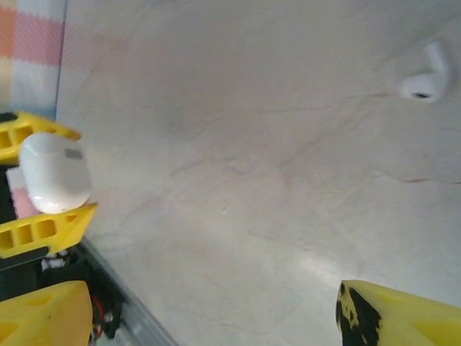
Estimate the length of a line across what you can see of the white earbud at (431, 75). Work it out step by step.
Actual size ≈ 2.7 cm
Endpoints: (415, 99), (445, 56)
Apparent size = √((445 − 415)² + (99 − 56)²) = 52 px
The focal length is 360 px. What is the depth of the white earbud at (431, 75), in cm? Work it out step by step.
Distance = focal length × actual size ÷ apparent size = 360 × 2.7 ÷ 52 = 18.7 cm
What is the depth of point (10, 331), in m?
0.069
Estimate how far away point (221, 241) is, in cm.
32.0
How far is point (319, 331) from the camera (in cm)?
24.2
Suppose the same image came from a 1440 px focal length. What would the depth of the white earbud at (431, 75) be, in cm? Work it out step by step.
Distance = focal length × actual size ÷ apparent size = 1440 × 2.7 ÷ 52 = 74.8 cm
